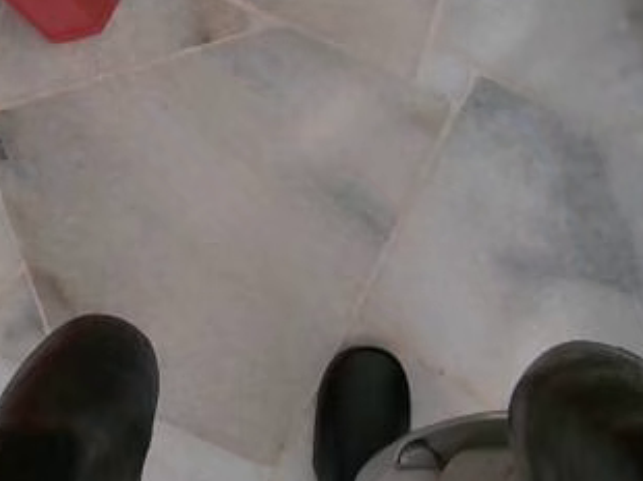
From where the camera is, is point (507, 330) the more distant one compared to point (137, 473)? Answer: yes
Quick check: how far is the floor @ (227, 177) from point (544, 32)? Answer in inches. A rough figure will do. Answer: roughly 10 in
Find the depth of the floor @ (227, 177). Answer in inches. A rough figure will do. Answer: Estimated at 26 in.
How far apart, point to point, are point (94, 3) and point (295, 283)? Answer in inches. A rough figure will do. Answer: It's about 10 in.
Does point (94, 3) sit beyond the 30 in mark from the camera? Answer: no
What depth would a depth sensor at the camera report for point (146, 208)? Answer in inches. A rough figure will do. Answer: Roughly 25 in from the viewpoint.
